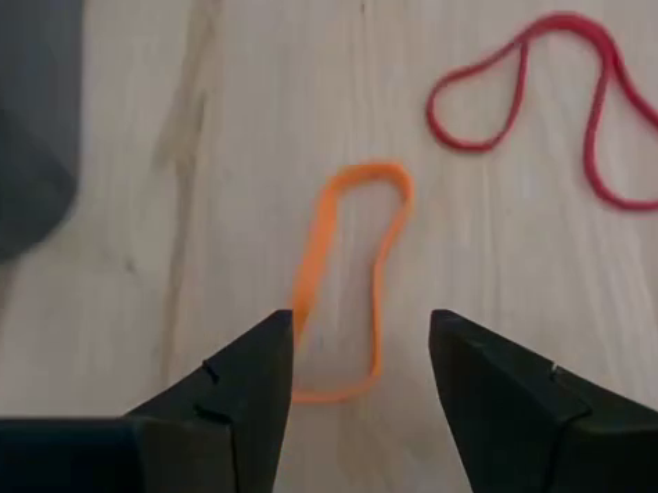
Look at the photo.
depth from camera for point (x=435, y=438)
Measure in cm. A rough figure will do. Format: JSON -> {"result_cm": 12}
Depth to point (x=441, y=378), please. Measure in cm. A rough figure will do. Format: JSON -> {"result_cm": 10}
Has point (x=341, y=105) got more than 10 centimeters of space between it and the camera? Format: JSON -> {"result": true}
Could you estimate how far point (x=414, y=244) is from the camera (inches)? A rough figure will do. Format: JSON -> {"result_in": 5}
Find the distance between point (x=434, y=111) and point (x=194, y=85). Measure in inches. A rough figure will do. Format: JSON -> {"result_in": 3}
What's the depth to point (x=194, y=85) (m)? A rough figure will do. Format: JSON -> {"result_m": 0.15}
